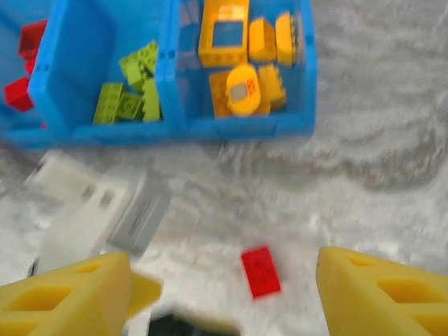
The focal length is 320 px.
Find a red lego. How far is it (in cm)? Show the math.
Pixel: (259, 264)
Edges: (246, 276), (275, 268)
Apparent size = sqrt((275 - 246)^2 + (276 - 268)^2) = 30 px
Physical size ≈ 3.1 cm
Distance = focal length * physical size / apparent size = 320 * 3.1 / 30 = 33.1 cm
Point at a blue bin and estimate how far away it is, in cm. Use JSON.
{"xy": [106, 5], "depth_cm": 47.3}
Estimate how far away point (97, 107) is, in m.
0.436
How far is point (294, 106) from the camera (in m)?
0.392
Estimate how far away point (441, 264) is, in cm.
31.4
